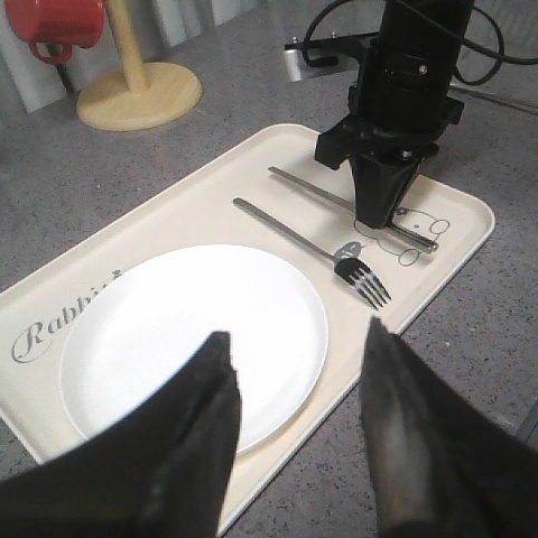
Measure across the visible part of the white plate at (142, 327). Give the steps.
True size ≈ 18.0 cm
Opposite edges: (71, 333), (324, 357)
Apparent size = sqrt((324 - 71)^2 + (357 - 333)^2) = 254 px
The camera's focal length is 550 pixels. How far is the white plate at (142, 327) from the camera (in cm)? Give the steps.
Depth = focal length * true size / apparent size = 550 * 18.0 / 254 = 39.0 cm
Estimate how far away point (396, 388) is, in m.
0.10
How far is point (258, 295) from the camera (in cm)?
42.3
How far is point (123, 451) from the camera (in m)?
0.07
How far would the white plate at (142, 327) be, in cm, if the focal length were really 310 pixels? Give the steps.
Depth = focal length * true size / apparent size = 310 * 18.0 / 254 = 22.0 cm
